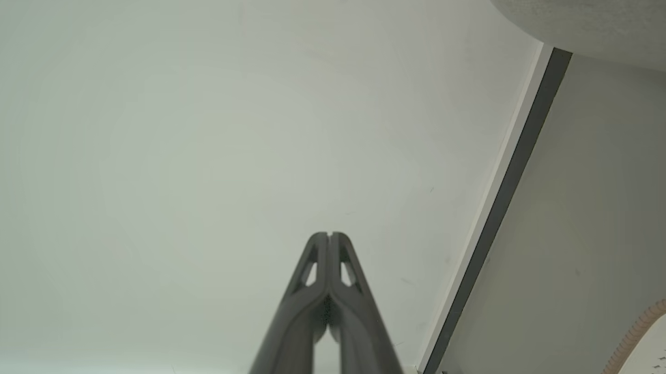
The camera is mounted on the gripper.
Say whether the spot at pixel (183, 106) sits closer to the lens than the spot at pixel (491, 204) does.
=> Yes.
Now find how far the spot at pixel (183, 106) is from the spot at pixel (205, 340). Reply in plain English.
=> Roughly 674 mm.
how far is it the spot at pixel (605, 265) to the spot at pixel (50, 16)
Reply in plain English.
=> The distance is about 1006 mm.
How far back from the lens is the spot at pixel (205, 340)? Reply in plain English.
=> Somewhere near 937 mm.
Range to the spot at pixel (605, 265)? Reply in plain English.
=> The camera is 526 mm from the spot at pixel (605, 265).
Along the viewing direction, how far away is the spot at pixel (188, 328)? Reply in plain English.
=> 911 mm.
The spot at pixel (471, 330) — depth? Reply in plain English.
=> 892 mm from the camera.
